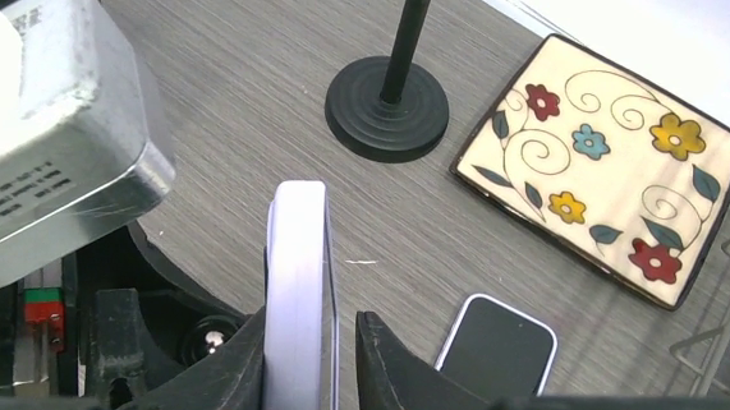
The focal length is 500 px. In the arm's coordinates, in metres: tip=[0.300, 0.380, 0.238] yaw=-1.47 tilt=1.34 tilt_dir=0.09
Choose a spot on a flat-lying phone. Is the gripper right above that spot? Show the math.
Flat-lying phone: at (496, 353)
Spot straight below the gripper: (317, 323)
Gap right in the image ≈ 0.143 m
Gap up in the image ≈ 0.055 m, after correcting for the viewing angle (in raw pixels, the point is below the landing spot)
Image right, in the arm's axes = (cos(yaw), sin(yaw)) = (cos(-1.47), sin(-1.47)) = (0.101, -0.995)
Image up, in the arm's axes = (-sin(yaw), cos(yaw)) = (0.995, 0.101)
Move = gap right × image right + gap up × image up = 0.143 × (0.101, -0.995) + 0.055 × (0.995, 0.101) = (0.069, -0.137) m
Target = tip + move = (0.300, 0.380) + (0.069, -0.137) = (0.369, 0.243) m
Distance to move = √(0.069² + (-0.137)²) = 0.153 m
Lined up (within 0.02 m)? 0.153 ≥ 0.02, so no
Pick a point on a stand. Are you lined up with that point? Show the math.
Stand: at (385, 104)
Spot straight below the gripper: (317, 323)
Gap right in the image ≈ 0.065 m
Gap up in the image ≈ 0.269 m
Image right, in the arm's axes = (cos(yaw), sin(yaw)) = (cos(-1.47), sin(-1.47)) = (0.101, -0.995)
Image up, in the arm's axes = (-sin(yaw), cos(yaw)) = (0.995, 0.101)
Move = gap right × image right + gap up × image up = 0.065 × (0.101, -0.995) + 0.269 × (0.995, 0.101) = (0.274, -0.038) m
Target = tip + move = (0.300, 0.380) + (0.274, -0.038) = (0.574, 0.342) m
Distance to move = √(0.274² + (-0.038)²) = 0.277 m
Lined up (within 0.02 m)? 0.277 ≥ 0.02, so no
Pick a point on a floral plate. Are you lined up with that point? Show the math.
Floral plate: at (587, 151)
Spot straight below the gripper: (317, 323)
Gap right in the image ≈ 0.249 m
Gap up in the image ≈ 0.240 m
Image right, in the arm's axes = (cos(yaw), sin(yaw)) = (cos(-1.47), sin(-1.47)) = (0.101, -0.995)
Image up, in the arm's axes = (-sin(yaw), cos(yaw)) = (0.995, 0.101)
Move = gap right × image right + gap up × image up = 0.249 × (0.101, -0.995) + 0.240 × (0.995, 0.101) = (0.264, -0.224) m
Target = tip + move = (0.300, 0.380) + (0.264, -0.224) = (0.564, 0.156) m
Distance to move = √(0.264² + (-0.224)²) = 0.346 m
Lined up (within 0.02 m)? 0.346 ≥ 0.02, so no
